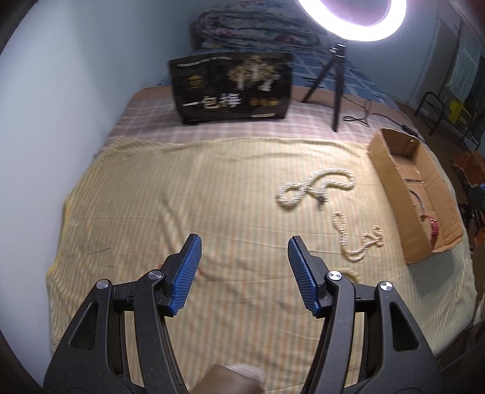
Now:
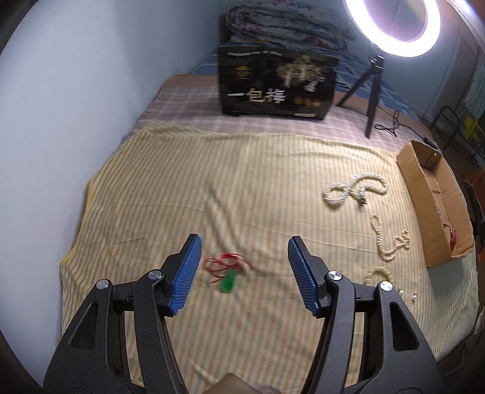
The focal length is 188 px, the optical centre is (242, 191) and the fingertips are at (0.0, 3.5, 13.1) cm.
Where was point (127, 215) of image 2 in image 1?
[97, 228]
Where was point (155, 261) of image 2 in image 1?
[118, 268]
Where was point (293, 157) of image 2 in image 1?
[246, 160]
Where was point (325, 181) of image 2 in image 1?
[280, 181]
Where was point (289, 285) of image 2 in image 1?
[239, 290]
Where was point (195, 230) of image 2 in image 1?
[150, 239]
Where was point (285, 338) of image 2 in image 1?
[238, 343]
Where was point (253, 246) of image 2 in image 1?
[202, 252]
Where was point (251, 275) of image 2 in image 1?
[201, 281]
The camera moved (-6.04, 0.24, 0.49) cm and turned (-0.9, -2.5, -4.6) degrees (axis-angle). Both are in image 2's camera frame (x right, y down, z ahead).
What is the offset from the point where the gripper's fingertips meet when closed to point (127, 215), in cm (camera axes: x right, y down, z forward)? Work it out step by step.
Same point in image 1: (97, 228)
Lens distortion: too large to triangulate
Depth ≈ 23.4 cm
Right of the camera ≈ -16.8 cm
Down from the camera ≈ 3.6 cm
Offset = (right, down, depth) - fingertips = (-16.8, 3.6, 23.4) - (0.0, 3.5, 13.1) = (-16.8, 0.1, 10.3) cm
Between the fingers? no
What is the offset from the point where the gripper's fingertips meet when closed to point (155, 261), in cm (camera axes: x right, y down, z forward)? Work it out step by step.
Same point in image 1: (118, 268)
Lens distortion: too large to triangulate
Depth ≈ 20.5 cm
Right of the camera ≈ -11.0 cm
Down from the camera ≈ 8.9 cm
Offset = (right, down, depth) - fingertips = (-11.0, 8.9, 20.5) - (0.0, 3.5, 13.1) = (-11.0, 5.4, 7.4) cm
Between the fingers? no
